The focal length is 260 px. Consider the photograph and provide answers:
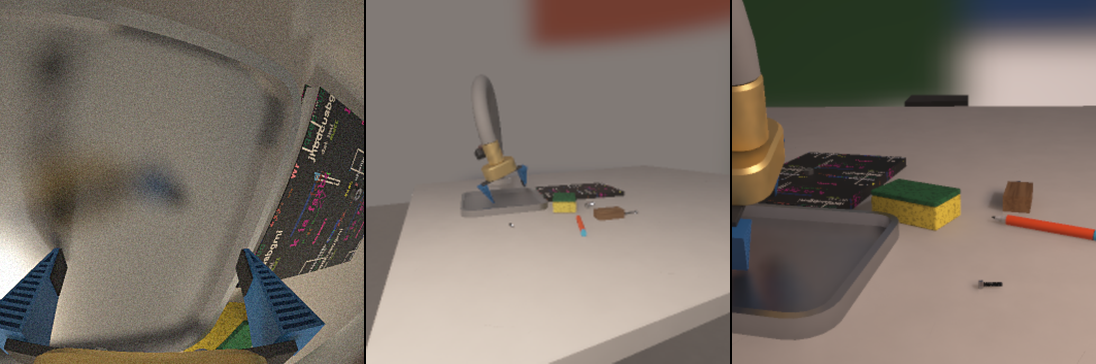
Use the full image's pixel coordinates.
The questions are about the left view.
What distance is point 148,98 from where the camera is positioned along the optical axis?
0.407 ft

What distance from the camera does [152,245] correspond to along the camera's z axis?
16.3 cm

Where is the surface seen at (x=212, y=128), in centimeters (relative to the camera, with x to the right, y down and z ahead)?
(1.8, -3.0, 14.7)

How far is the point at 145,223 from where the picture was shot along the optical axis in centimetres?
15.3

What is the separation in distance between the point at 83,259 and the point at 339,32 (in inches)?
10.14

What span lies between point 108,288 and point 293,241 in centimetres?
15.9

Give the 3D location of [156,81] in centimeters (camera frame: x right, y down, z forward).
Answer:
(-1.2, -4.9, 12.2)

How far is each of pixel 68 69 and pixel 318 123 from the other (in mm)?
164

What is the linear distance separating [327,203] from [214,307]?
13.9cm

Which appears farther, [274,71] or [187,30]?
[274,71]

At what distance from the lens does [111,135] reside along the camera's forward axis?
123mm

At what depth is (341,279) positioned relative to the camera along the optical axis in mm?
400

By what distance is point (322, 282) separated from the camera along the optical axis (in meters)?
0.349

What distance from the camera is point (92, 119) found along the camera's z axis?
0.116m

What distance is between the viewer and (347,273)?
15.96 inches

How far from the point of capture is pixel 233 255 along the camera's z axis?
198 millimetres

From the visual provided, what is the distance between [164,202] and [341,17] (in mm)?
210

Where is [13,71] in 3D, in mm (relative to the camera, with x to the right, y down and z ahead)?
(-71, -49, 90)

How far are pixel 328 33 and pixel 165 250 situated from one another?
0.672 feet
